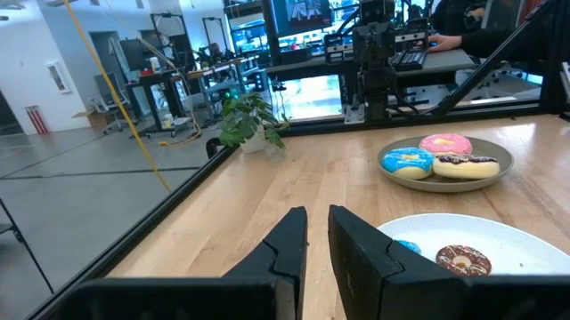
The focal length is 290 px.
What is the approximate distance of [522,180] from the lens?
0.407m

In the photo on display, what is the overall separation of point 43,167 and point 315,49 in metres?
4.421

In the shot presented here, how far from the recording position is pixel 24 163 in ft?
12.900

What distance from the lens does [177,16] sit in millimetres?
4426

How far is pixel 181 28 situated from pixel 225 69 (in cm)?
99.2

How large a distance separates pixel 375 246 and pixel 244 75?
15.846 feet

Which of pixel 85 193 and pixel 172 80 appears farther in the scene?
pixel 172 80

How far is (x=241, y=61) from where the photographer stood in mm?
4524

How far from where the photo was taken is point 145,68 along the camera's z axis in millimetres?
4486

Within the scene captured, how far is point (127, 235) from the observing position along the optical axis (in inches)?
16.86

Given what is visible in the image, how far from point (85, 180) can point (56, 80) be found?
2.741 meters

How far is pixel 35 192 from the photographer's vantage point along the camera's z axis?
3122 millimetres

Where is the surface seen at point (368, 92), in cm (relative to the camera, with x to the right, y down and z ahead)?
(19.8, -17.2, 70.6)

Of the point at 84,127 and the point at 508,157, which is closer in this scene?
the point at 508,157

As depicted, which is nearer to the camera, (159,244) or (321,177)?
(159,244)

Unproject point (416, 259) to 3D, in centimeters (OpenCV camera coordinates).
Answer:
(2.9, 2.2, 6.4)

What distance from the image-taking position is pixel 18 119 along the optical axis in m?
4.974
